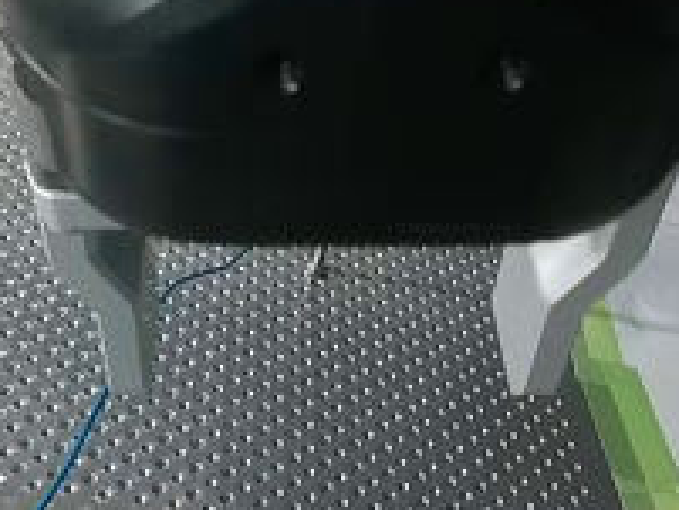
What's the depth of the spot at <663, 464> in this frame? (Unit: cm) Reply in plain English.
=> Around 70.8 cm.
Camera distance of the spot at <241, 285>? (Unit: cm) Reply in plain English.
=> Approximately 74.8 cm.
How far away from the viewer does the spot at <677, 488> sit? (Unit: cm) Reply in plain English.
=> Roughly 69.3 cm.
